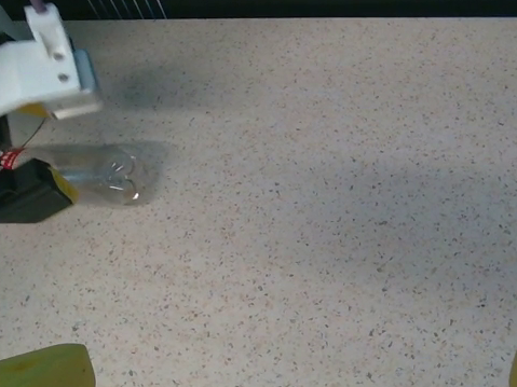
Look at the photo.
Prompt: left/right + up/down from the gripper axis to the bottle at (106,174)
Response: 17.7 cm to the left, 7.2 cm down

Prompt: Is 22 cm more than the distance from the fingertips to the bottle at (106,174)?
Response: no

